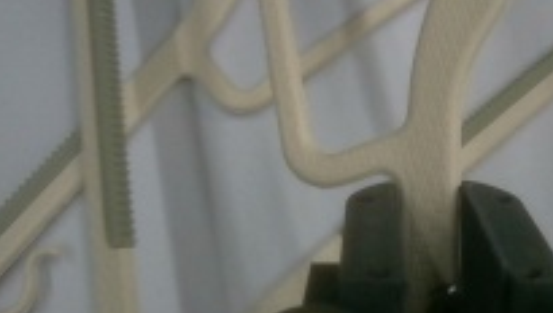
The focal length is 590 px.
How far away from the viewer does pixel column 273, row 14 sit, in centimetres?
I'd estimate 19.1 centimetres.

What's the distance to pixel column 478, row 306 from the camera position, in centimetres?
Pixel column 478, row 306 sits about 7.3 centimetres away.

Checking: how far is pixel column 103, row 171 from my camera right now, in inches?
Somewhere near 7.1 inches.

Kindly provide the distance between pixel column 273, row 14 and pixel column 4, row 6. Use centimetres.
Just about 8.0 centimetres.

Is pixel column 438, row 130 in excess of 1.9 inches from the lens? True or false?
True.

